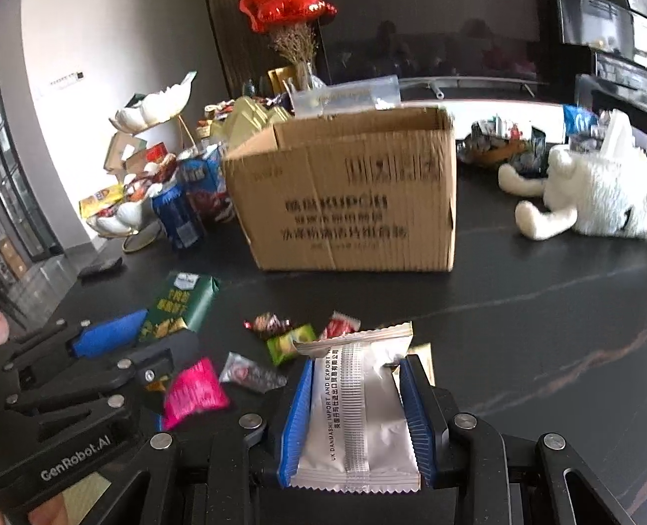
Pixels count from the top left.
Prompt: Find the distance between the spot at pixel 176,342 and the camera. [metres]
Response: 0.135 m.

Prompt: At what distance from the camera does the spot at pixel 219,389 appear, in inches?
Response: Roughly 10.2 in.

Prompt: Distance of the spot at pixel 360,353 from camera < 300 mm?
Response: Yes.

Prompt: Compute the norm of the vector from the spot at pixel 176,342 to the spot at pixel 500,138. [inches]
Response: That's roughly 21.1 in.

